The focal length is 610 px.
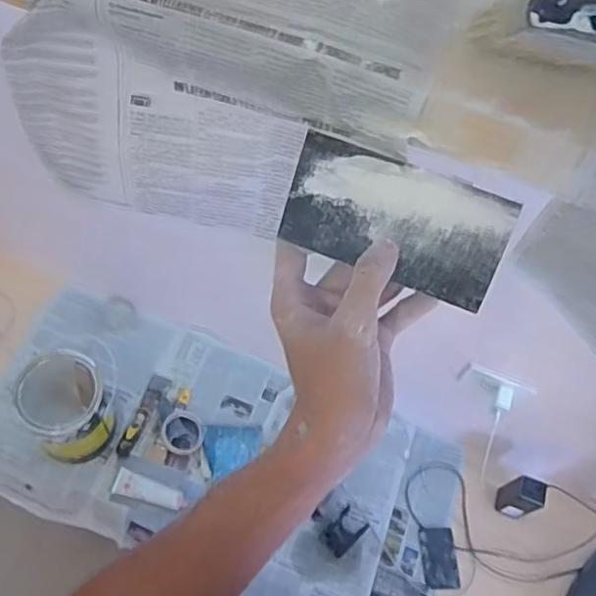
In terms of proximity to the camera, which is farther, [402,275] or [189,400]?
[189,400]

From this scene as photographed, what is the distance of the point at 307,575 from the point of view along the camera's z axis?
4.081 ft

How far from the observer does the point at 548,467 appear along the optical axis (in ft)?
4.167

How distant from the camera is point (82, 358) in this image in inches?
47.20

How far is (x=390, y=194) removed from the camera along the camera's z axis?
38.3cm

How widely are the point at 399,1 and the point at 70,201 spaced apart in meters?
1.231

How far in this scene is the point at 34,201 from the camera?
144.4 cm

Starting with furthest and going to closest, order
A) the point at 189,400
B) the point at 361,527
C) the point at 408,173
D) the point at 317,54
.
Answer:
the point at 189,400
the point at 361,527
the point at 408,173
the point at 317,54

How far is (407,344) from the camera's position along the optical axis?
114.9 centimetres

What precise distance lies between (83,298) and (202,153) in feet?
3.563

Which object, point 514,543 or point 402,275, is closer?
point 402,275

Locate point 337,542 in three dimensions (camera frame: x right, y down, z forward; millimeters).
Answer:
(77, 490, 1243)

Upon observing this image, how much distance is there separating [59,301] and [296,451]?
1.233 m

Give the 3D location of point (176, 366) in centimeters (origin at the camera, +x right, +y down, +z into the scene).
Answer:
(-28.6, 16.0, 142.9)

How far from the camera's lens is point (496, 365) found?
111.3 cm

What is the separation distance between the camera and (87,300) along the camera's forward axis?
1.442 metres

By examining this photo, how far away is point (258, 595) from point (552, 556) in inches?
23.78

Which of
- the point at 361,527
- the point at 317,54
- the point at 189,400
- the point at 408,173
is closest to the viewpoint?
the point at 317,54

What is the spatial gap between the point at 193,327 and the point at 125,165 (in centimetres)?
100.9

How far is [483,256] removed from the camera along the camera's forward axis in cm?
36.6

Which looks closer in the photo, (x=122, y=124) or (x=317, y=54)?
(x=317, y=54)

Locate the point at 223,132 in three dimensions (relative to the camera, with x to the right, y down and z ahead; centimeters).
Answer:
(-5.5, -12.0, 44.2)

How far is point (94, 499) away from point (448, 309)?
818 millimetres
